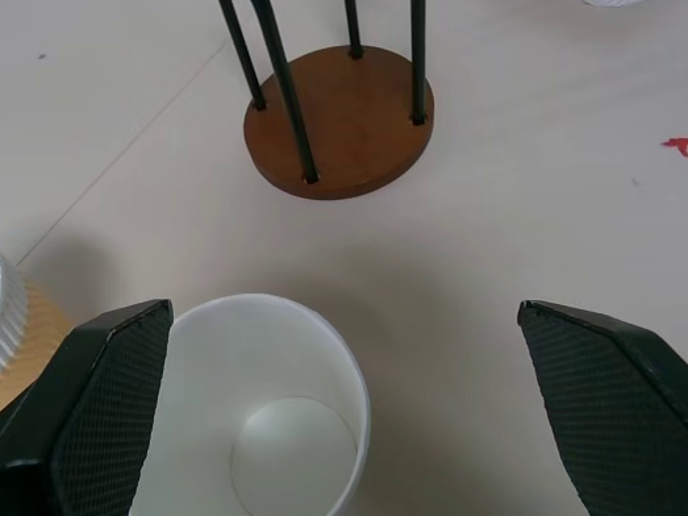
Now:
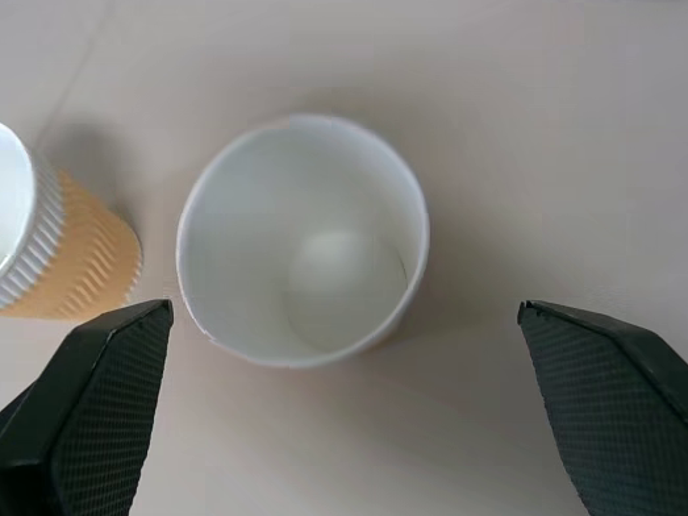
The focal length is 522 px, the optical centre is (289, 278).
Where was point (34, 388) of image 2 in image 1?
on the gripper
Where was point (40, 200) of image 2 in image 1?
[2, 310]
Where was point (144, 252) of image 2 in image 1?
hidden
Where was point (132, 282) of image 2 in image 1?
hidden
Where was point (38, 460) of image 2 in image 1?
on the gripper
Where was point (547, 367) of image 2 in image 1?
on the gripper
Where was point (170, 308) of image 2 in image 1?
on the gripper
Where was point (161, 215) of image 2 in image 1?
hidden
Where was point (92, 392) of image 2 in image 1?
on the gripper
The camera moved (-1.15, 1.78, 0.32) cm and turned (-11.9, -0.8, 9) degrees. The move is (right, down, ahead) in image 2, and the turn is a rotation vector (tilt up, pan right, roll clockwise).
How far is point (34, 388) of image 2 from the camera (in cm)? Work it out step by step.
Match in image 1: it moves with the camera, so can't triangulate
Depth by eye ~ 6.6 cm
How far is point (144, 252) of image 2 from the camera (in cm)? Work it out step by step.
Match in image 1: hidden, so can't triangulate
Depth by eye ~ 26.2 cm
